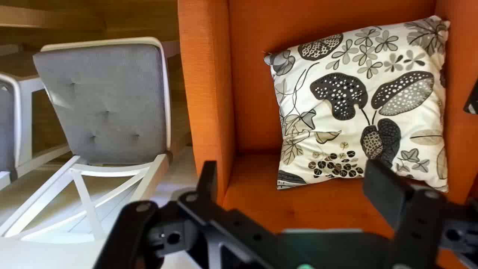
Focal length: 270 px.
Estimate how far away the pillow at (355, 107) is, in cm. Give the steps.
Real size ~ 38.1 cm
Opposite edges: (355, 178), (357, 29)
Size in pixels = sqrt((357 - 355)**2 + (178 - 29)**2) = 149 px
Depth = focal length * real size / size in pixels = 270 * 38.1 / 149 = 69.0 cm
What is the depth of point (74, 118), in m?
0.949
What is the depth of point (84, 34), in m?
1.460
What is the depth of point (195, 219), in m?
0.103
